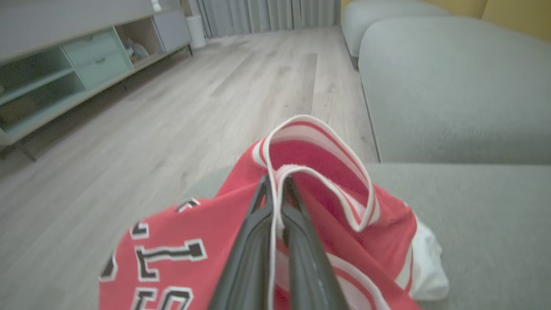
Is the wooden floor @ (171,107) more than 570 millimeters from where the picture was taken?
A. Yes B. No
A
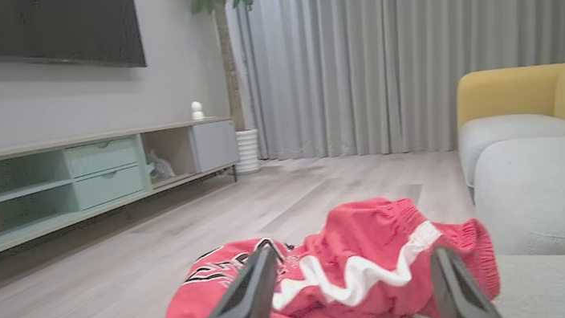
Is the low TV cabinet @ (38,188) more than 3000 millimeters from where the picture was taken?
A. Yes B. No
B
